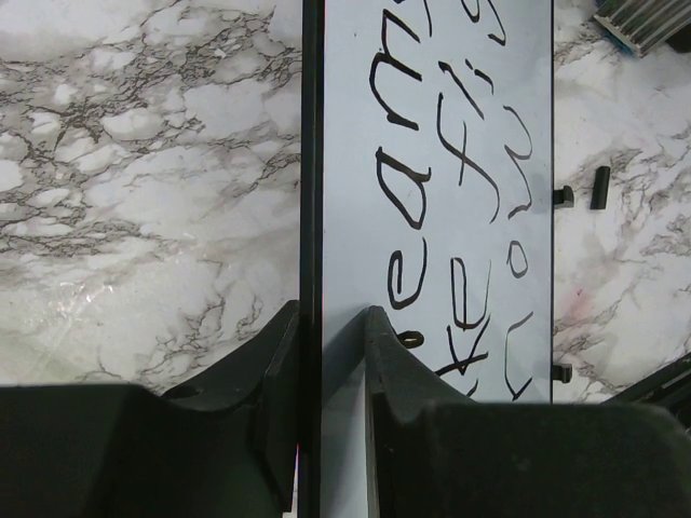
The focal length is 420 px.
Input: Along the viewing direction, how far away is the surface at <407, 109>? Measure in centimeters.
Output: Approx. 17.1 cm
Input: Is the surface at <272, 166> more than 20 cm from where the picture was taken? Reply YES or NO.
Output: YES
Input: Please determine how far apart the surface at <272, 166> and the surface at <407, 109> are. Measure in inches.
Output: Approx. 6.9 in
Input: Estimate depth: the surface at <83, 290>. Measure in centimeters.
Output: Approx. 29.2 cm
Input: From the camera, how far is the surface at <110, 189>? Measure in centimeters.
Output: Approx. 29.7 cm
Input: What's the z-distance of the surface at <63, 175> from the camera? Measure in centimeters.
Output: Approx. 29.0 cm
